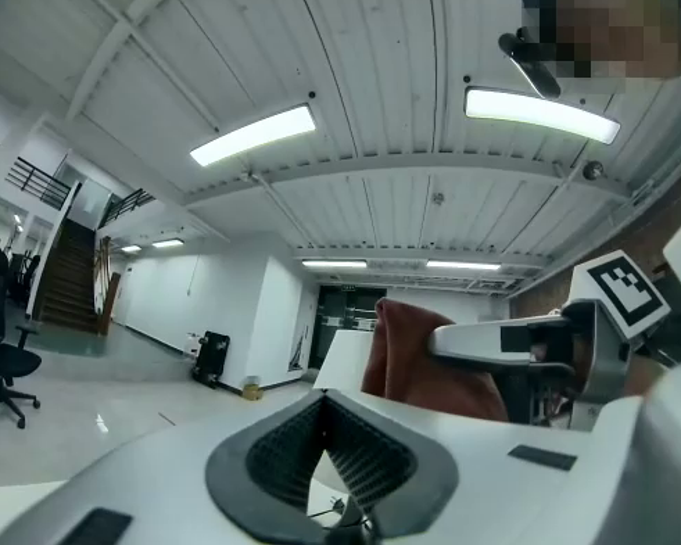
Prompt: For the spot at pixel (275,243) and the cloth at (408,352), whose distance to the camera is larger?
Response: The spot at pixel (275,243).

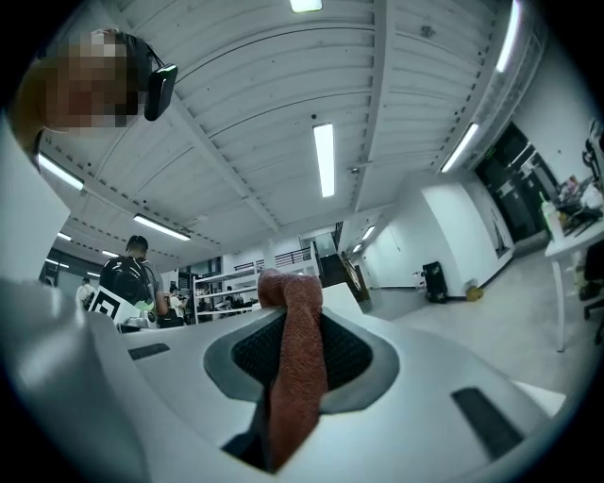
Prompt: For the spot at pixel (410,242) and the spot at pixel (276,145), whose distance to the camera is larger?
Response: The spot at pixel (410,242).

